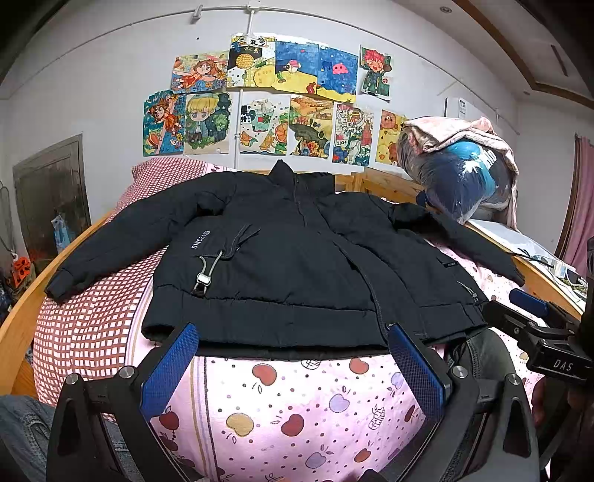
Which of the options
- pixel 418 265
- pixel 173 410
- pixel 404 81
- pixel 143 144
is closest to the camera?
pixel 173 410

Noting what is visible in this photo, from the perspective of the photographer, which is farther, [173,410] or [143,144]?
[143,144]

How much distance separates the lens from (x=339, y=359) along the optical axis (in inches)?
7.31

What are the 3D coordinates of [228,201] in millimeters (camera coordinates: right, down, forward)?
(-147, -128, 493)

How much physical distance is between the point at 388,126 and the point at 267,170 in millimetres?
812

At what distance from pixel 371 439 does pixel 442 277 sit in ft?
0.760

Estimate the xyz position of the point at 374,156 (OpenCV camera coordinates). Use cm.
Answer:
(50.2, -62.6, 125.1)

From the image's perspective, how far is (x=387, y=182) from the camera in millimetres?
1033

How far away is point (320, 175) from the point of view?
740 mm

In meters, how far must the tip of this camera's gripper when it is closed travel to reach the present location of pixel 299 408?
0.081

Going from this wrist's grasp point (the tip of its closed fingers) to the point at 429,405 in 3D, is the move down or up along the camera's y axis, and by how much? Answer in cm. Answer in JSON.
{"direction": "down", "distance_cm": 1.9}

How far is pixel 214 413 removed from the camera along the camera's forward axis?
0.425ft

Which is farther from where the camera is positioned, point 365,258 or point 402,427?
point 365,258

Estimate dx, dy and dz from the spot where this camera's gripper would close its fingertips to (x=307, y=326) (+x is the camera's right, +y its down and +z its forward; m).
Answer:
(0.012, 0.023, 0.056)

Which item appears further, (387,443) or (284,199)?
(284,199)

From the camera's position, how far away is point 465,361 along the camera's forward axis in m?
0.195

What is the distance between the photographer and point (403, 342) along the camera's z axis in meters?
0.090

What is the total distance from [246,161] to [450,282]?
3.647 feet

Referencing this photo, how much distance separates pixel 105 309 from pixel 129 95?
127.2 centimetres

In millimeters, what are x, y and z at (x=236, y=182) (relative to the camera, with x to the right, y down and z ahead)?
(-150, -201, 572)

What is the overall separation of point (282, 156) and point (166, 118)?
673mm

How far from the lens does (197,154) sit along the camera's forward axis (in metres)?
1.031

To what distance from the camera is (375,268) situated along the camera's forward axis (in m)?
0.263

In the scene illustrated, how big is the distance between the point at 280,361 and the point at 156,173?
597 millimetres

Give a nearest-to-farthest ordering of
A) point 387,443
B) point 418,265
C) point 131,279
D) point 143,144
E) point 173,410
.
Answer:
point 173,410 < point 387,443 < point 131,279 < point 418,265 < point 143,144

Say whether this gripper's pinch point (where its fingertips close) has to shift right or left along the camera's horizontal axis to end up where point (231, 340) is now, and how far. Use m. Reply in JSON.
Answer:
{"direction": "left", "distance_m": 0.046}

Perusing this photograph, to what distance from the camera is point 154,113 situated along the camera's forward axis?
2.783 feet
